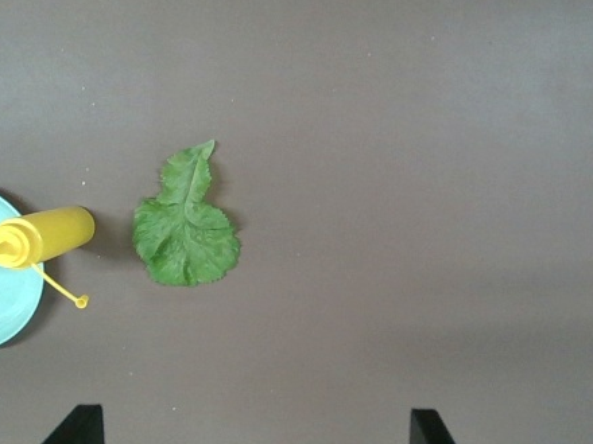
(1) Estimate the true distance between the leaf at [186, 230] and point [512, 292]. Give it in centimeters. Roughly is fine. Answer in JSON.
Solution: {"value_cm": 39}
(2) How far into the scene is point [258, 319], counting from the camera? Give it in centimeters. Roughly is fine. Answer in JSON.
Solution: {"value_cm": 62}
(3) The leaf at [186, 230] — depth? Give it in centimeters. Roughly is fine. Answer in JSON.
Solution: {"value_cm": 60}
